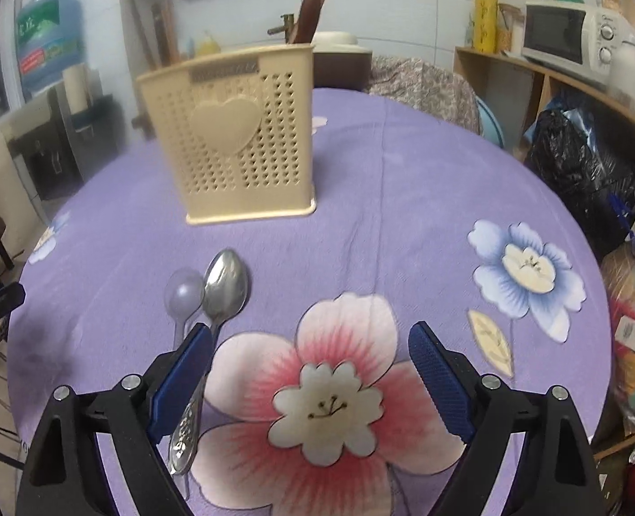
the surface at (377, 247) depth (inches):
9.0
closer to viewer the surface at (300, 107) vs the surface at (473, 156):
surface at (300, 107)
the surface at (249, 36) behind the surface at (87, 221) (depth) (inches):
24.3
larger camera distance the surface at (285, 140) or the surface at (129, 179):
surface at (129, 179)
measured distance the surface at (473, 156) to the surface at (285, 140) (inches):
12.5
